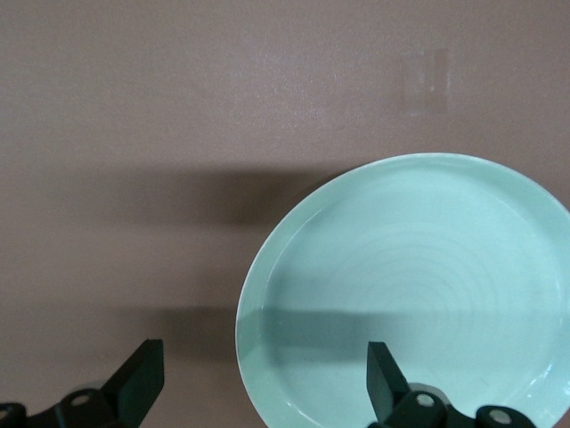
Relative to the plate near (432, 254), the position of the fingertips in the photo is lower.
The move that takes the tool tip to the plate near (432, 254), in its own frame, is 0.09 meters to the right, 0.04 meters up and 0.02 meters forward.
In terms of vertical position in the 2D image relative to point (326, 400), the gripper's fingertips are further up.
